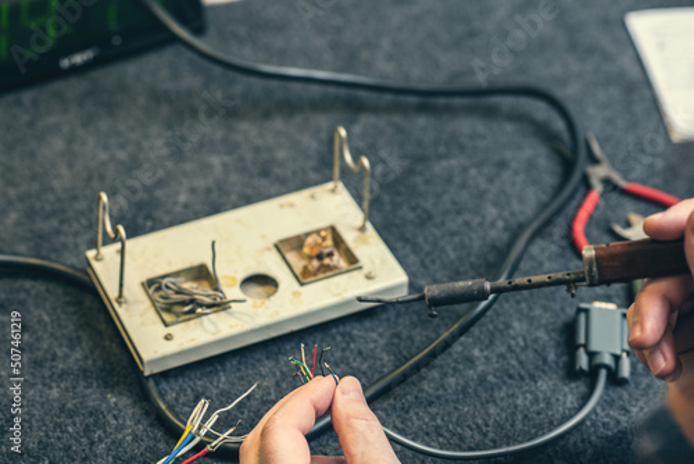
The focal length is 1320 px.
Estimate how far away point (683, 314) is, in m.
0.61
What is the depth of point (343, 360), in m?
0.67
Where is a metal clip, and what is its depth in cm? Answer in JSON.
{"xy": [113, 236], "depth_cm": 65.5}
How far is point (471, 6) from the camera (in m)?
0.91
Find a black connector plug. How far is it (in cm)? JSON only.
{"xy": [603, 339], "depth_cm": 66.3}
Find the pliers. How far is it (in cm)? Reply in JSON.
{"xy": [597, 188], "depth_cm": 75.1}
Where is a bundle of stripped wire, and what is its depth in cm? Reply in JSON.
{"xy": [188, 297], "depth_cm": 65.4}
